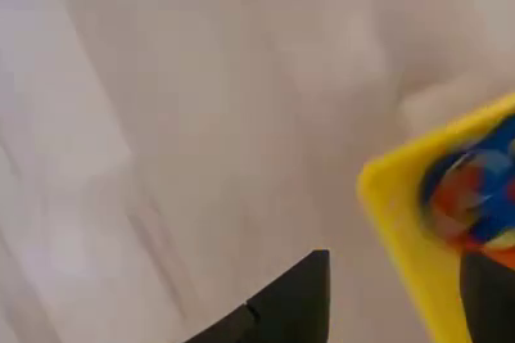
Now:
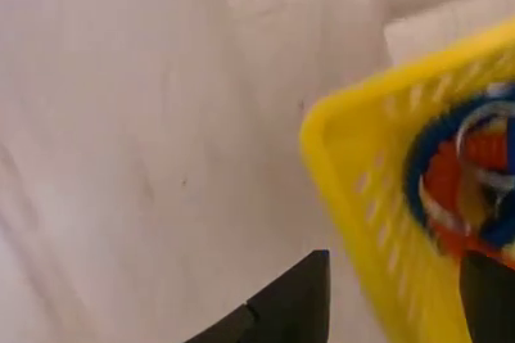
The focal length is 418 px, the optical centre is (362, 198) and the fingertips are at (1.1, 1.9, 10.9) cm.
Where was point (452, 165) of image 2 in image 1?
[449, 191]
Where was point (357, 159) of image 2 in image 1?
[389, 193]
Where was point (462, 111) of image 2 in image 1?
[453, 157]
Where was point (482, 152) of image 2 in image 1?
[467, 181]
